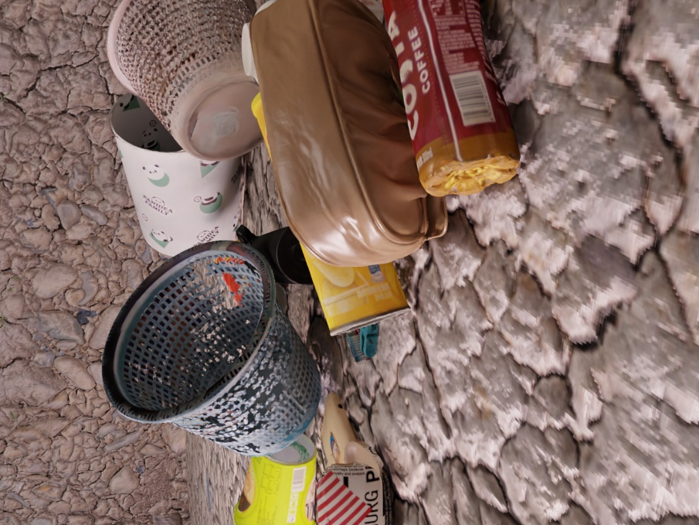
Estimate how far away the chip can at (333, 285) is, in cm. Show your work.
Edges: (260, 94), (346, 333)
True size across the view ≈ 21.4 cm
Size in pixels = √((346 − 260)² + (333 − 94)²) = 254 px
Focal length ≈ 710 px
Distance = focal length × true size ÷ size in pixels = 710 × 21.4 ÷ 254 = 59.8 cm
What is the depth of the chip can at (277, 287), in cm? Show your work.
Edges: (221, 240), (288, 316)
True size across the view ≈ 15.5 cm
Size in pixels = √((288 − 221)² + (316 − 240)²) = 101 px
Distance = focal length × true size ÷ size in pixels = 710 × 15.5 ÷ 101 = 109.0 cm
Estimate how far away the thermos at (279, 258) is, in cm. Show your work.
Edges: (243, 225), (298, 284)
True size across the view ≈ 9.9 cm
Size in pixels = √((298 − 243)² + (284 − 225)²) = 81 px
Distance = focal length × true size ÷ size in pixels = 710 × 9.9 ÷ 81 = 86.8 cm
